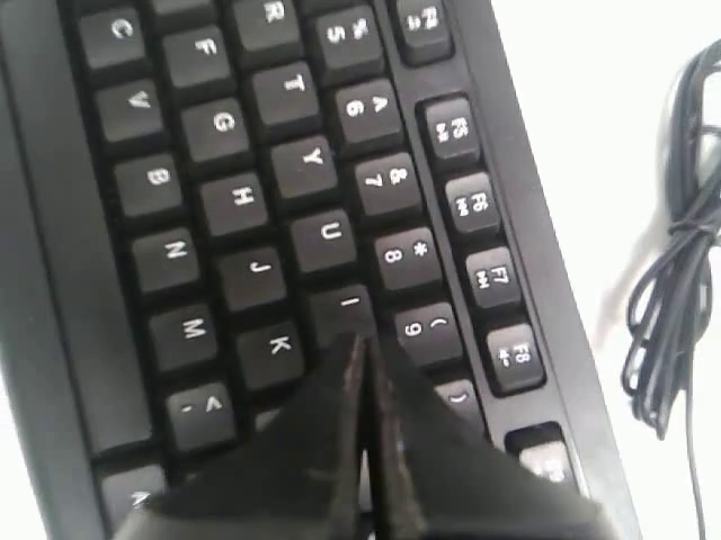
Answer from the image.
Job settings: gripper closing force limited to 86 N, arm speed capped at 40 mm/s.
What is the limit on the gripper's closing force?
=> 86 N
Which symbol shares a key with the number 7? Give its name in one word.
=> Ampersand
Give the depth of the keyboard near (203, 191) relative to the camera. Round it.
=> Looks like 14 cm.
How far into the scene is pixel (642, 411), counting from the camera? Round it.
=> 15 cm, roughly.
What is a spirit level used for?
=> A spirit level is used to check whether a surface is perfectly horizontal or vertical.
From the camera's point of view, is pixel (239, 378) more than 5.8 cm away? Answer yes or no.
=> Yes
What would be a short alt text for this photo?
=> Gripper above a computer keyboard
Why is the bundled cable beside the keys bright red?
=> The bundled cable is not bright red; it is dark, close to black.
